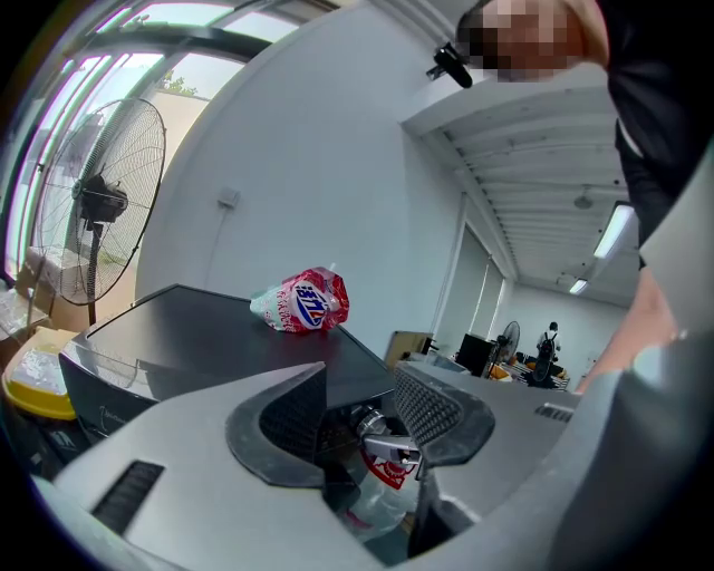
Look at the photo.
(1) closest to cam between the surface at (x=333, y=215) and the surface at (x=437, y=327)?
Solution: The surface at (x=333, y=215) is closest.
(2) does the surface at (x=501, y=269) sit further than 170 cm away from the lens
Yes or no?
Solution: yes
(3) Measure the surface at (x=358, y=222) to the surface at (x=297, y=182), straight line. Measure in centimeters.
Solution: Roughly 44 cm in a straight line.
